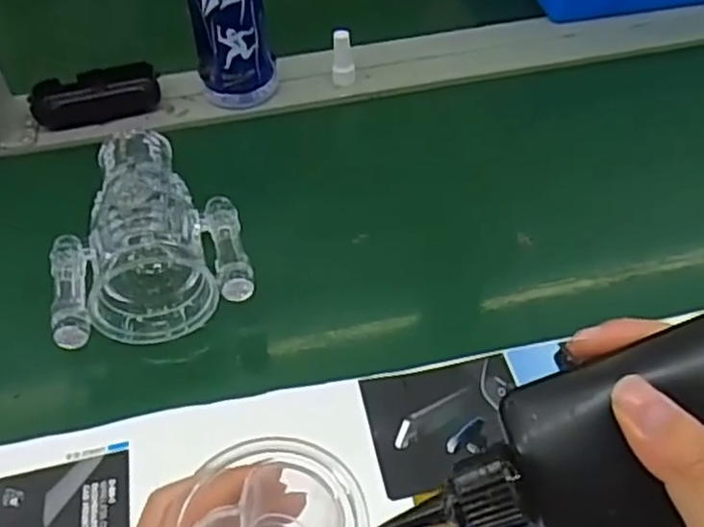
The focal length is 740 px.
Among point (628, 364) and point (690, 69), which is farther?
point (690, 69)

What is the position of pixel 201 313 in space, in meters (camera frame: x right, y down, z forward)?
(-0.099, 0.032, 0.482)

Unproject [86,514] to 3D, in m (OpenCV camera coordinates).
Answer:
(-0.144, 0.135, 0.398)

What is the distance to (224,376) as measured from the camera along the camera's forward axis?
524mm

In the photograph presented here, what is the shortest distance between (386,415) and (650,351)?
0.231 meters

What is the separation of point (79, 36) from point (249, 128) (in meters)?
0.831

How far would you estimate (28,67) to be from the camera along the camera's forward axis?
1.315 meters

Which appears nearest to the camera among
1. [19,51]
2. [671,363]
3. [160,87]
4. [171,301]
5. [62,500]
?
[671,363]

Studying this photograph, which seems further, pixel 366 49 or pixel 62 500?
pixel 366 49

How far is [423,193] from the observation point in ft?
2.336

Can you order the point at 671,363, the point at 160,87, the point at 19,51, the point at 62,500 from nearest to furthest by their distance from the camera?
the point at 671,363 → the point at 62,500 → the point at 160,87 → the point at 19,51

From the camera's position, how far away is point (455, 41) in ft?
2.315

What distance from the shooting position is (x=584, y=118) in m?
0.687

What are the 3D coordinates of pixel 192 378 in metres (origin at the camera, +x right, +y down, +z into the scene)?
(-0.112, 0.081, 0.518)

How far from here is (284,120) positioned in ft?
2.190

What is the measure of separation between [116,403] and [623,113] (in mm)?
504

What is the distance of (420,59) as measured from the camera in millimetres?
689

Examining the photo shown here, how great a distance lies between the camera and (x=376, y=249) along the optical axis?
0.720 m

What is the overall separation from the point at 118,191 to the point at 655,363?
1.302 ft

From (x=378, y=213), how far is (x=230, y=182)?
0.480 feet

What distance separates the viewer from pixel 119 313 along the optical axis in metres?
0.470

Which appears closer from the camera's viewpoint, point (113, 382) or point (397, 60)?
point (113, 382)

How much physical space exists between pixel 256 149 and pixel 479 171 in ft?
0.699
